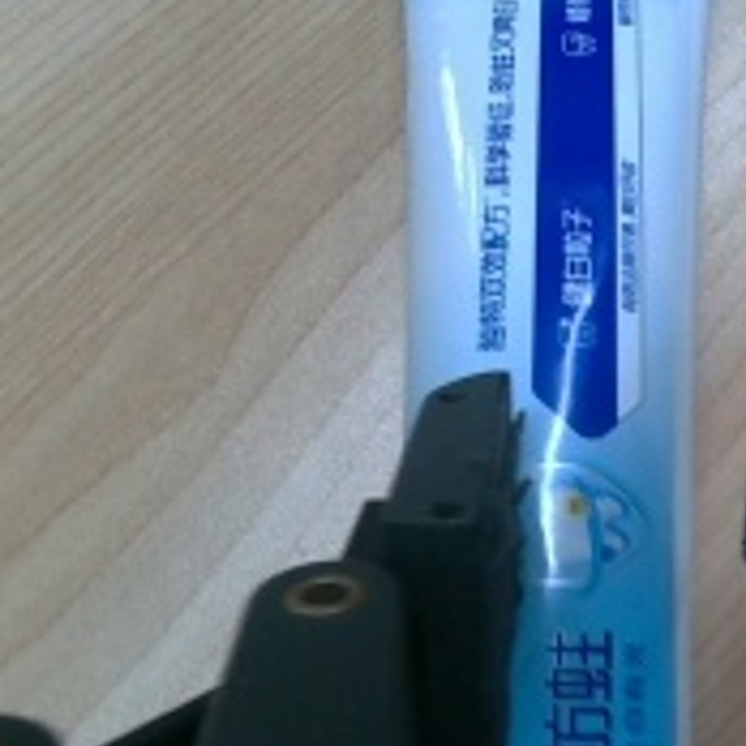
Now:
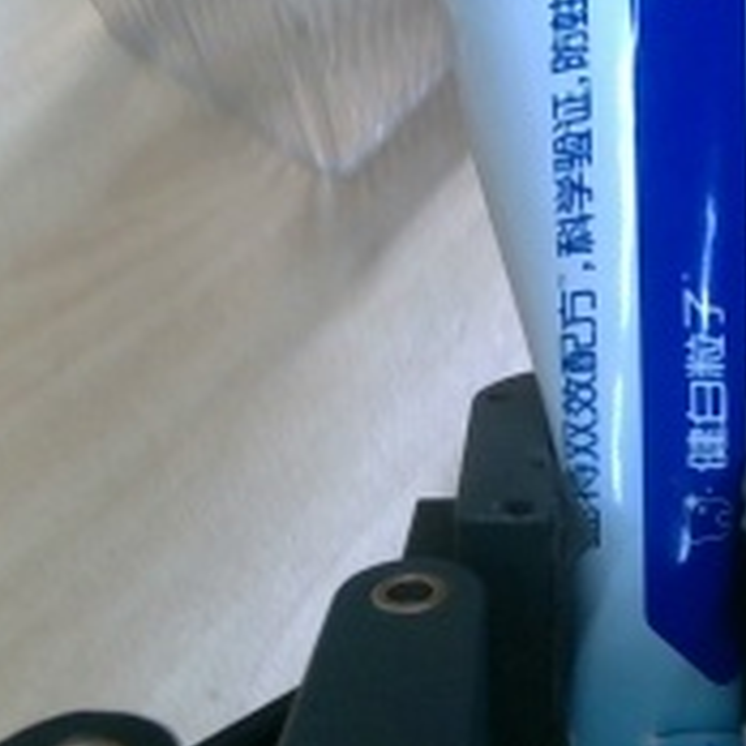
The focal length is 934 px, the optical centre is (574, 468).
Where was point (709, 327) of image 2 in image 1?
moved
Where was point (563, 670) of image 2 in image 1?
on the gripper
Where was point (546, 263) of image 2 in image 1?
moved
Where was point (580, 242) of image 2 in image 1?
moved
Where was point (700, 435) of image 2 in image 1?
moved
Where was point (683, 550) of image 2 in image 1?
moved
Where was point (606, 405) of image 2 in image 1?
moved
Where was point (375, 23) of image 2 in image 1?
out of view
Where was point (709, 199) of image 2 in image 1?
moved
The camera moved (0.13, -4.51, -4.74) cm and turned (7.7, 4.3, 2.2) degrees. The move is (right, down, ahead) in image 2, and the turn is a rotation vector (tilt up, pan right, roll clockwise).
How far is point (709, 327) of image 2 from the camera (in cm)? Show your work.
Match in image 1: it moved, so can't triangulate
Depth by eye: about 8.6 cm
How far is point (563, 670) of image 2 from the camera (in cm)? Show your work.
Match in image 1: it moves with the camera, so can't triangulate
Depth by eye: about 8.9 cm
